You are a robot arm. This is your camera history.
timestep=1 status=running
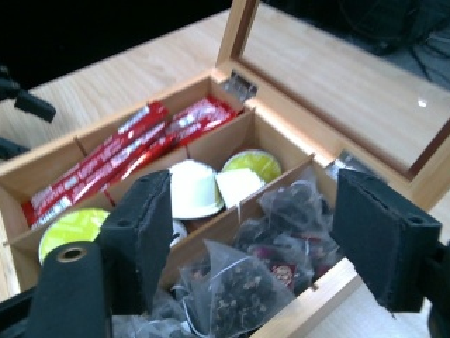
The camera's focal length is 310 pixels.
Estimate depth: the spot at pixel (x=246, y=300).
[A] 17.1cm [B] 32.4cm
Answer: A
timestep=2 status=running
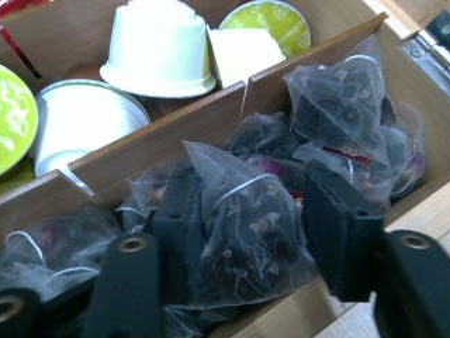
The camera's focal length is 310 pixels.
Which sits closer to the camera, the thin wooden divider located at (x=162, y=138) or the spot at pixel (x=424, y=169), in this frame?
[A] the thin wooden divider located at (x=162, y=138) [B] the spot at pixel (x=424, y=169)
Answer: A
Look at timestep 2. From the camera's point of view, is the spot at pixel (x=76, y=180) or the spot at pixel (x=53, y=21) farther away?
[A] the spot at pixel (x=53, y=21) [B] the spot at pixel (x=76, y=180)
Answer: A
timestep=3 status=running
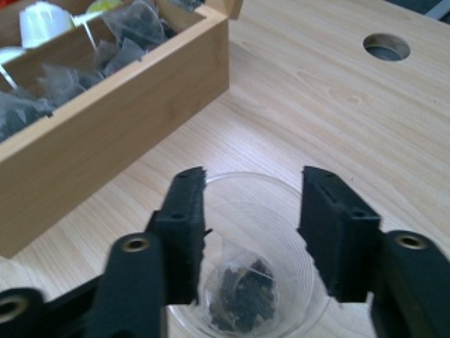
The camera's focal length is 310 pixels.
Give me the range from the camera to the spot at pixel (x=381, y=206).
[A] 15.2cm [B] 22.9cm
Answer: B
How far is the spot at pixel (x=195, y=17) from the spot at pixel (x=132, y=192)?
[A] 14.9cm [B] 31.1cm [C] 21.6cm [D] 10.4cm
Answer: A
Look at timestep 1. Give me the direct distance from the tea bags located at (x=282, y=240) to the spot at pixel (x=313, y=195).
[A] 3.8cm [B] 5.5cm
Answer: A
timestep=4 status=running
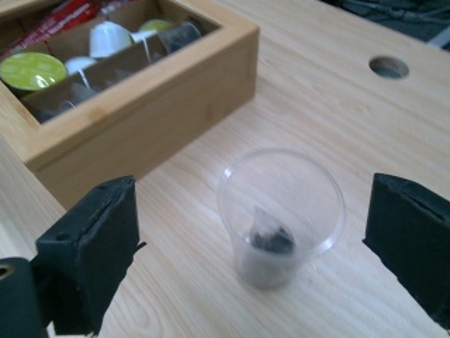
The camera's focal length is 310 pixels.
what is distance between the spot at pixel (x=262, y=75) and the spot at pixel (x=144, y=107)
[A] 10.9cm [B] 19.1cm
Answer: B
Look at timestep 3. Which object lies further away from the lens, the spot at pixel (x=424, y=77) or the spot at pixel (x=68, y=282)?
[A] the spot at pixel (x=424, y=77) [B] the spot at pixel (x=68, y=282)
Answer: A
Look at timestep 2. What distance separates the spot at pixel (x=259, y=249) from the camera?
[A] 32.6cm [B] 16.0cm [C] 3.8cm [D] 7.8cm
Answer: D
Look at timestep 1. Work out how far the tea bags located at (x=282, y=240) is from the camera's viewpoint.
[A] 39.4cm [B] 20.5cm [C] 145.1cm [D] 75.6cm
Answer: B
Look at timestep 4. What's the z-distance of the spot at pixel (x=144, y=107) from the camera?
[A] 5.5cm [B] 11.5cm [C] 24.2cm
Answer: C
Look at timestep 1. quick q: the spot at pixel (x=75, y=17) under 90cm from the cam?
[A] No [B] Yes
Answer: A
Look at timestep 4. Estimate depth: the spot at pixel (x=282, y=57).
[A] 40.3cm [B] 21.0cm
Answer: A
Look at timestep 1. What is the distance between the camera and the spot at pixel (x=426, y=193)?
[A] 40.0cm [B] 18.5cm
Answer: B
